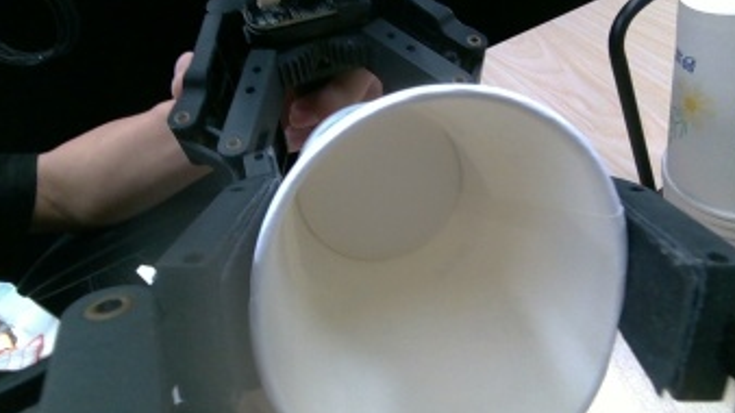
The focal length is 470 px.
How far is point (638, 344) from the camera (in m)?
0.079
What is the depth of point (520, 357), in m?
0.092
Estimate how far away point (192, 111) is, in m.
0.153
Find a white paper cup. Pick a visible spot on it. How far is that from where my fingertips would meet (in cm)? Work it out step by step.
Where the fingertips would meet: at (427, 203), depth: about 11.2 cm
White paper cup: at (438, 283), depth: about 12.1 cm
Forward = object depth - fingertip depth = 12.1 - 11.2 = 0.9 cm
Right of the fingertips: about 0.3 cm
Down from the fingertips: about 2.1 cm
Straight-line distance = sqrt(forward^2 + right^2 + down^2) = sqrt(0.9^2 + 0.3^2 + 2.1^2) = 2.3 cm
